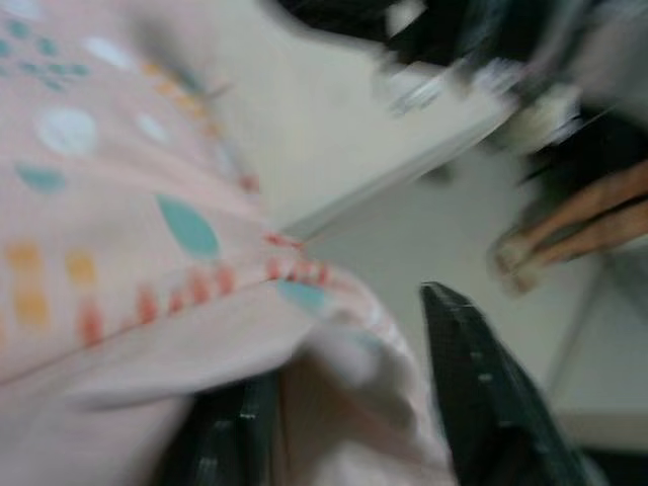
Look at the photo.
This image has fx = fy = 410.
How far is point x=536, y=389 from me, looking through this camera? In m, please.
0.077 m

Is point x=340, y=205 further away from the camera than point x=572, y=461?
yes

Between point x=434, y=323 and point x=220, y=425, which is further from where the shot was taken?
point x=434, y=323

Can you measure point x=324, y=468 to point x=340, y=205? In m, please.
0.470 m

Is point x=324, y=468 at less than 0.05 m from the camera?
no

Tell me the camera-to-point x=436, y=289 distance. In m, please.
0.101 m

